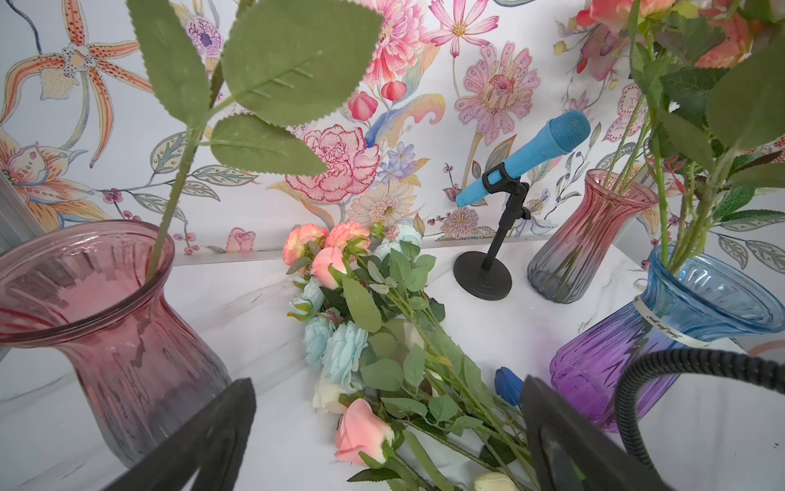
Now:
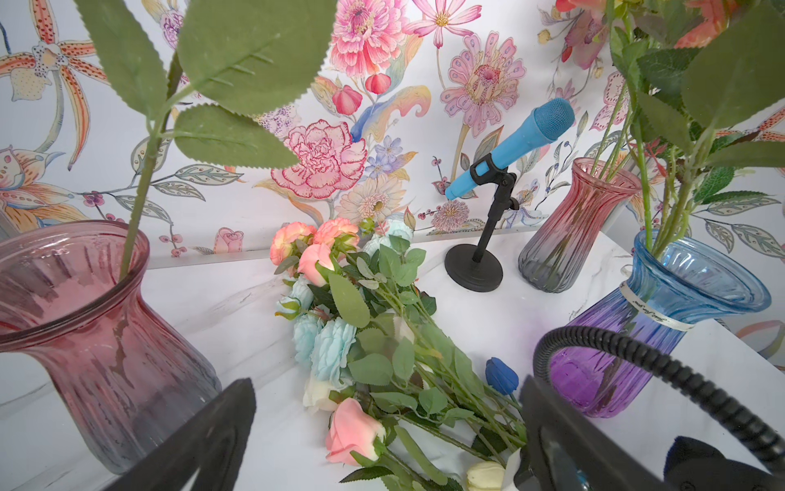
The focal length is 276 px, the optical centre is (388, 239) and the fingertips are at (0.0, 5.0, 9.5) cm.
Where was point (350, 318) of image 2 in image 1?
[362, 322]
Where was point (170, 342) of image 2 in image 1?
[188, 341]
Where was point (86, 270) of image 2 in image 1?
[111, 267]
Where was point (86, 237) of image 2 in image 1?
[113, 236]
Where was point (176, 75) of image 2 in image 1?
[217, 86]
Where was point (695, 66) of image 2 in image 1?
[721, 87]
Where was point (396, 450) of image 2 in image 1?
[404, 455]
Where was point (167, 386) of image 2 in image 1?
[183, 383]
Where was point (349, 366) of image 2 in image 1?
[360, 370]
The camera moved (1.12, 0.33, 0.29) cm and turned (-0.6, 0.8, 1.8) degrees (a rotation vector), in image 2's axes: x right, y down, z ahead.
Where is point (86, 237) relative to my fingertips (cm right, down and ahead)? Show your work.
Same point in image 1: (113, 236)
Lens distortion: small
Without the rotation = (113, 236) rotated by (0.6, -0.8, -1.8) degrees = (105, 242)
Parallax in x = 105 - 86 = 19 px
Pixels from centre = 105 - 388 = -283 px
Depth = (focal length * move right - pixels from centre * move ahead) / parallax = (276 * 1.12 - (-283) * 0.29) / 19 = (309.12 - (-82.07)) / 19 = 391.19 / 19 = 20.6 cm
Right of the camera: about -22.7 cm
Down from the camera: about -0.1 cm
Offset = (right, down, depth) - fingertips = (-22.7, -0.1, 20.6) - (0.0, 5.0, 9.5) = (-22.7, -5.1, 11.1) cm
Between the fingers? no
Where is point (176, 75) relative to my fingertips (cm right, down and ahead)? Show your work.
Same point in image 1: (217, 86)
Lens distortion: small
Without the rotation = (217, 86) rotated by (0.6, -0.8, -1.8) degrees = (206, 86)
Parallax in x = 206 - 176 = 30 px
Pixels from centre = 206 - 388 = -182 px
Depth = (focal length * move right - pixels from centre * move ahead) / parallax = (276 * 1.12 - (-182) * 0.29) / 30 = (309.12 - (-52.78)) / 30 = 361.9 / 30 = 12.1 cm
Right of the camera: about -9.4 cm
Down from the camera: about -6.7 cm
Offset = (right, down, depth) - fingertips = (-9.4, -6.7, 12.1) - (0.0, 5.0, 9.5) = (-9.4, -11.7, 2.6) cm
Between the fingers? no
